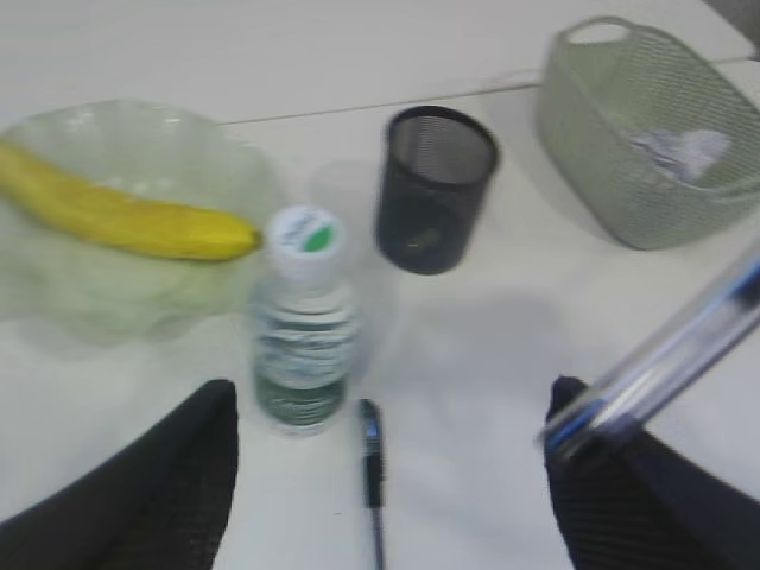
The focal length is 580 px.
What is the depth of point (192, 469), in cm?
9.5
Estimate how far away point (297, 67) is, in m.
0.607
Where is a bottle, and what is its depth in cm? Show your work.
Position in the image: (304, 311)
Edges: (253, 321), (358, 317)
Size in pixels = sqrt((358 - 253)^2 + (321 - 317)^2) = 105 px
True size ≈ 5.1 cm
Depth = focal length * true size / size in pixels = 580 * 5.1 / 105 = 28.2 cm
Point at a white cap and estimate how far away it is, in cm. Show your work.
Position in the image: (304, 234)
Edges: (267, 244), (343, 244)
Size in pixels = 343 - 267 = 76 px
True size ≈ 3.2 cm
Depth = focal length * true size / size in pixels = 580 * 3.2 / 76 = 24.4 cm
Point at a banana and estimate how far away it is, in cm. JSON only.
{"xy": [101, 214], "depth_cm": 41.7}
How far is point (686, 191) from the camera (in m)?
0.443
